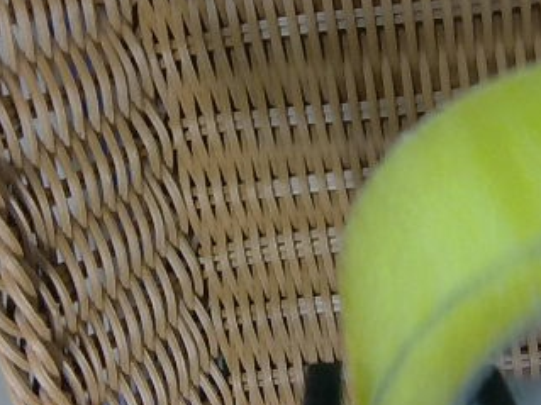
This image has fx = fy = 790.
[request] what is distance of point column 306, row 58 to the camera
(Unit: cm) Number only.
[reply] 23
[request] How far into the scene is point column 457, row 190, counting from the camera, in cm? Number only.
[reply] 13
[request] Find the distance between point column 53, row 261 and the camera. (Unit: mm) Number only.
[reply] 212
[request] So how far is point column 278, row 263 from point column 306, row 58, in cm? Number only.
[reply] 7
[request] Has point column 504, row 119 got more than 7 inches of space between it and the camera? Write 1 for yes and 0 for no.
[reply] 0
